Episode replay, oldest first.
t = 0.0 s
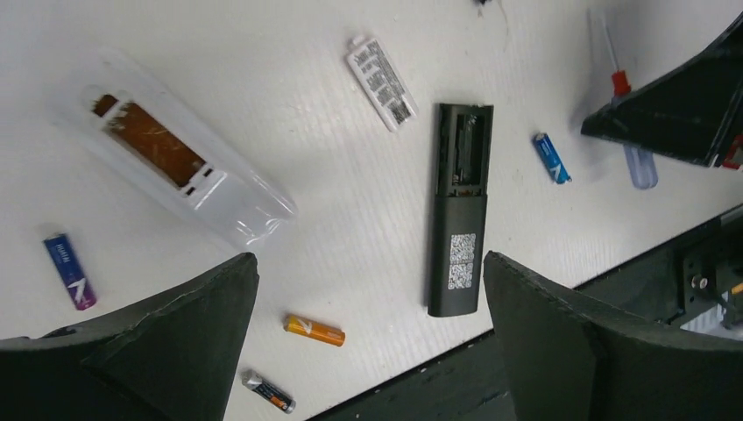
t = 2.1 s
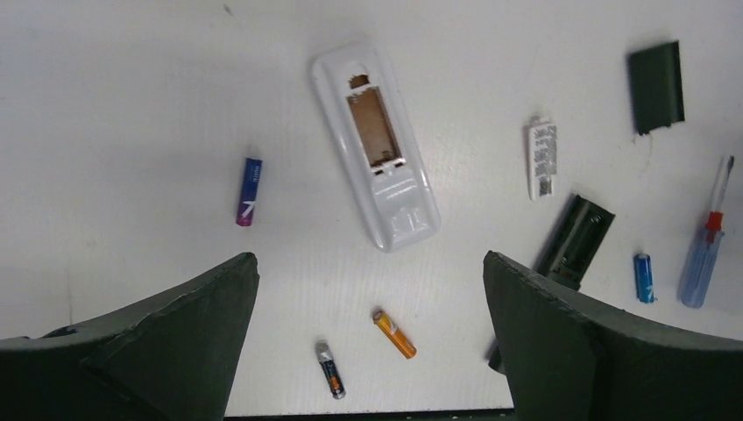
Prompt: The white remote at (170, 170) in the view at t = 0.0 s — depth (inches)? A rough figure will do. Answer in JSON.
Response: {"answer_in": 8}

